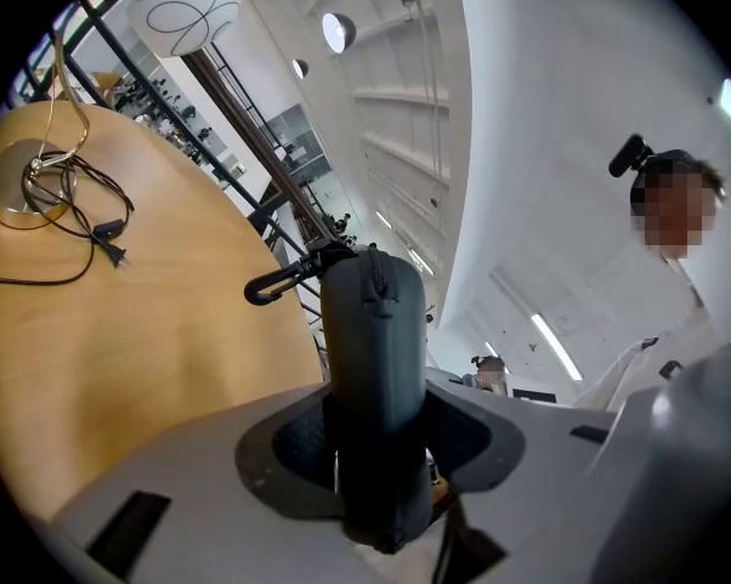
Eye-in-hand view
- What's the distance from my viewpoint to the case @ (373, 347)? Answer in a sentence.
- Measured from the camera, the case @ (373, 347) is 65 millimeters away.
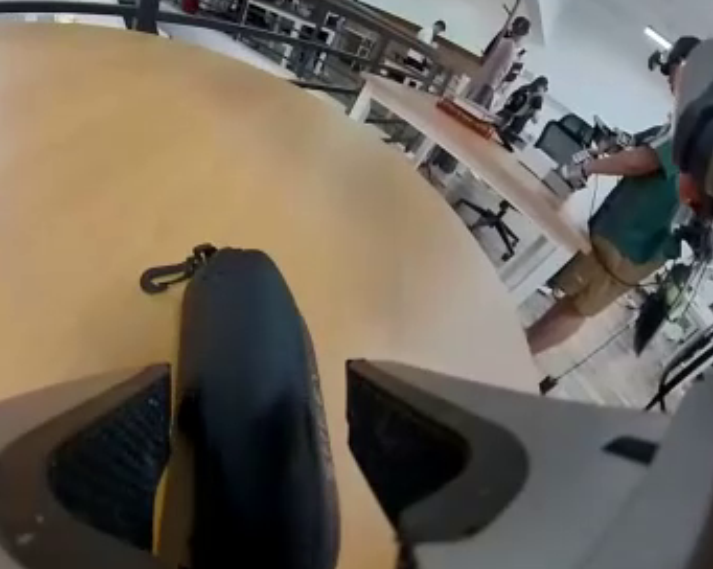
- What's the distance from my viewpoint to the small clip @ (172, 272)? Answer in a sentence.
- Measured from the camera, the small clip @ (172, 272) is 177 millimeters away.
